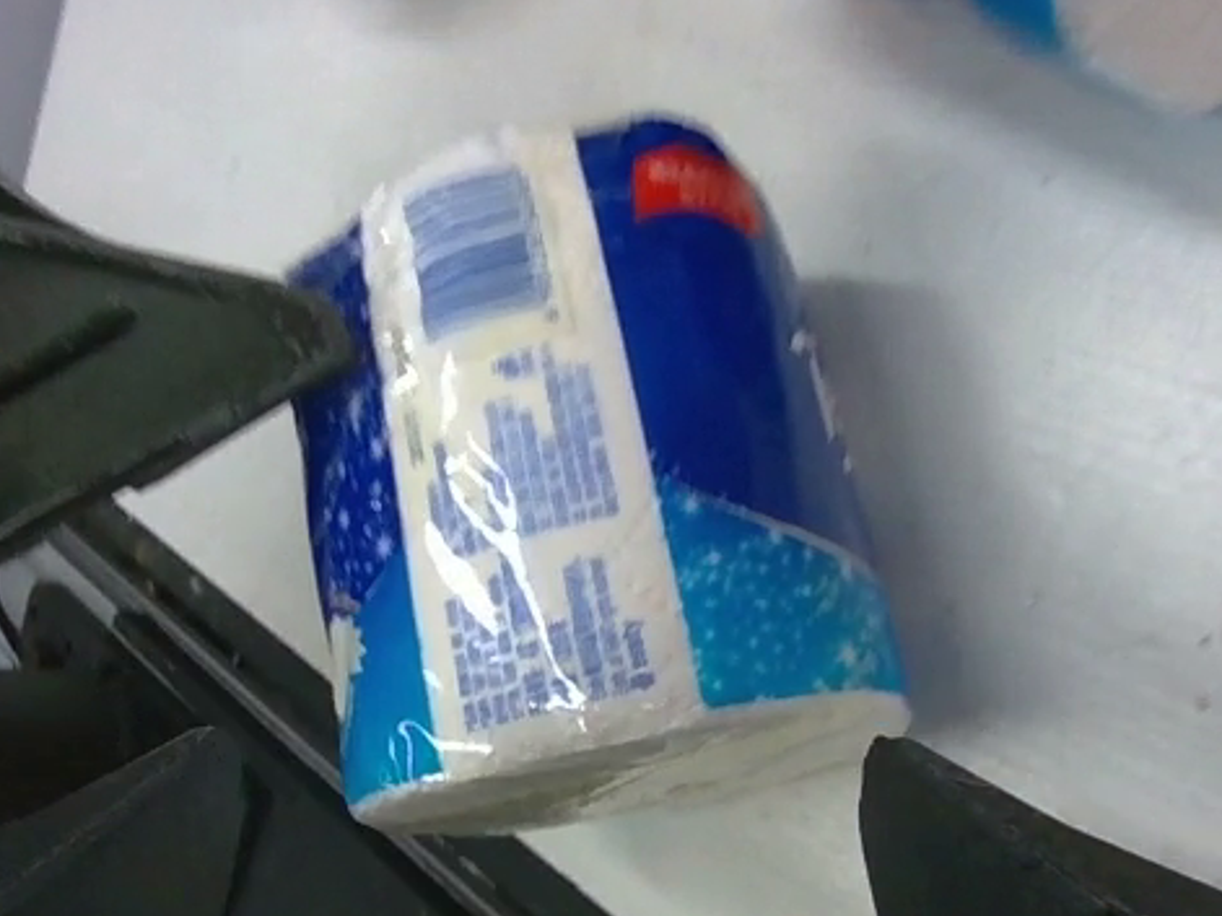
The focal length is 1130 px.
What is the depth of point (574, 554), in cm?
17.5
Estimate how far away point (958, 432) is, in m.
0.235
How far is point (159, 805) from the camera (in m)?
0.119
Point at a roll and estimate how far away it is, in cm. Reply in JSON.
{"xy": [605, 598], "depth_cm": 17.3}
